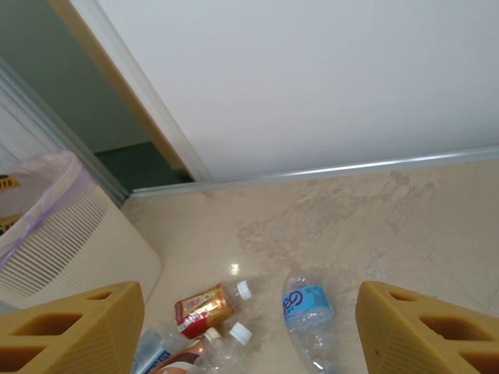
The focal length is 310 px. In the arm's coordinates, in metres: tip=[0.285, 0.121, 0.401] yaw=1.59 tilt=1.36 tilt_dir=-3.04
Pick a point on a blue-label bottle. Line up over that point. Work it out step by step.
Blue-label bottle: at (308, 308)
Where the gripper would land: below the picture
Offset right in the picture ~ -0.052 m
Offset up in the picture ~ 0.171 m
Picture right, in the arm's axes = (cos(yaw), sin(yaw)) = (cos(1.59), sin(1.59)) = (-0.019, 1.000)
Picture up, in the arm's axes = (-sin(yaw), cos(yaw)) = (-1.000, -0.019)
Move = offset right * picture right + offset up * picture up = -0.052 * (-0.019, 1.000) + 0.171 * (-1.000, -0.019) = (-0.170, -0.055) m
Target = tip + move = (0.285, 0.121) + (-0.170, -0.055) = (0.115, 0.066) m
Distance to move = sqrt((-0.170)**2 + (-0.055)**2) = 0.179 m
Lined up to begin with (within 0.02 m)? 0.179 >= 0.02, so no
